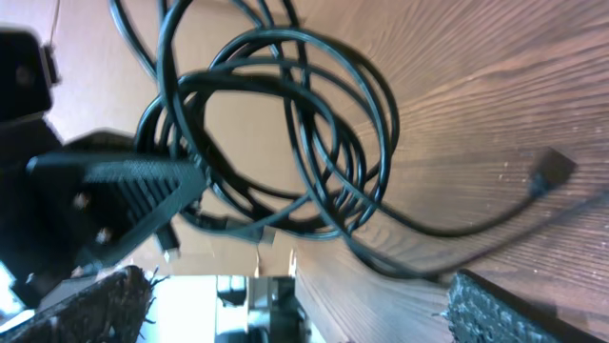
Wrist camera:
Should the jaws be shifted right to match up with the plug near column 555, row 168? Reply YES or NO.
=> YES
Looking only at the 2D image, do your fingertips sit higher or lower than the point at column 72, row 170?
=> lower
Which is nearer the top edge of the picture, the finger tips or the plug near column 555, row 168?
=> the plug near column 555, row 168
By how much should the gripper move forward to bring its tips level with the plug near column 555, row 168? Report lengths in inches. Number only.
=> 4.7
